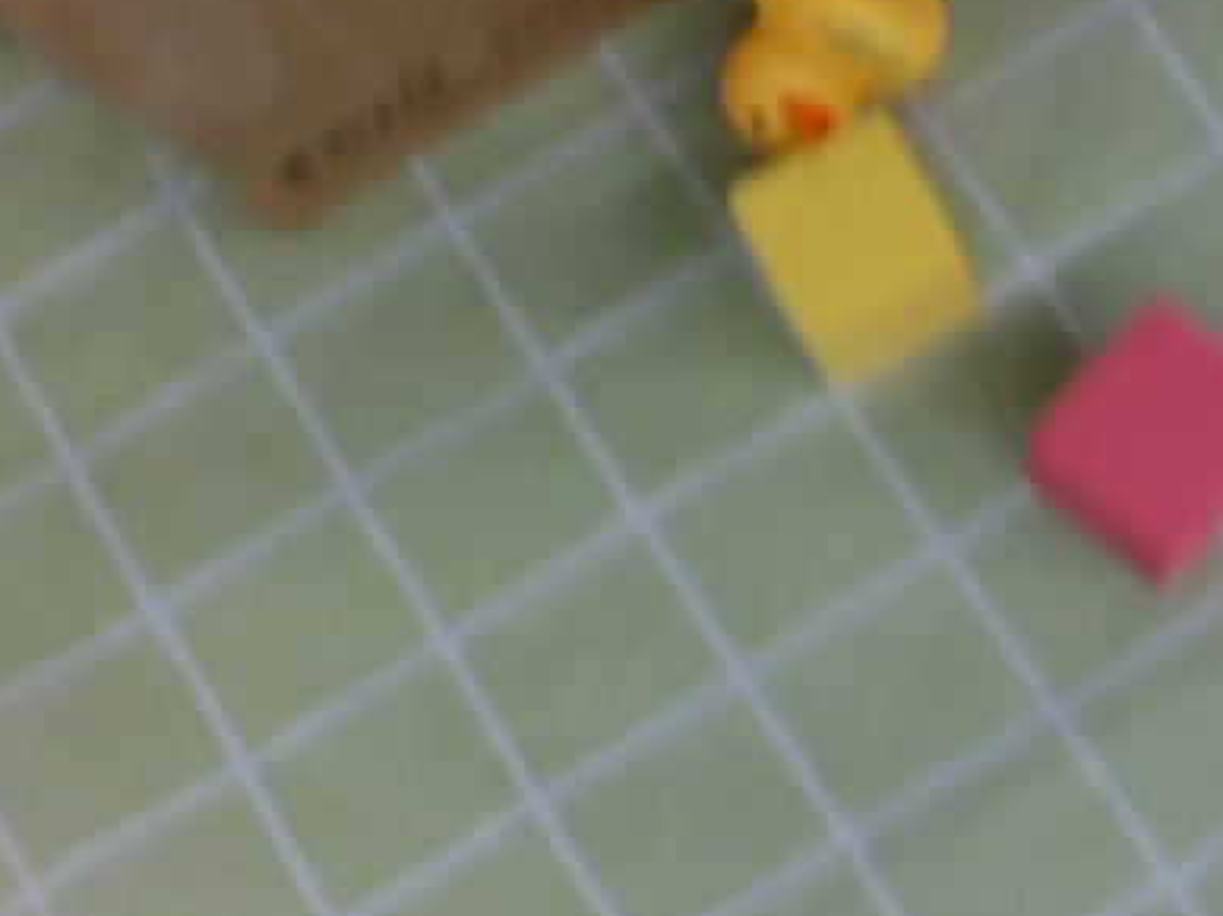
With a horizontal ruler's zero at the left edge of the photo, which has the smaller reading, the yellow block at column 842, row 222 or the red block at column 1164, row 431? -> the yellow block
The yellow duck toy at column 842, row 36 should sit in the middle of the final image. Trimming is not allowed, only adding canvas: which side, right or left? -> right
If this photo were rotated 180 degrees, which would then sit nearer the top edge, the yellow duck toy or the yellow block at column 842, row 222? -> the yellow block
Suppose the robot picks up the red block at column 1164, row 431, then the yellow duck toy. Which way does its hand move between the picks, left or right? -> left
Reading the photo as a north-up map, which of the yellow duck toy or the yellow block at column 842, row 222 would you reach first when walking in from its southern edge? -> the yellow block
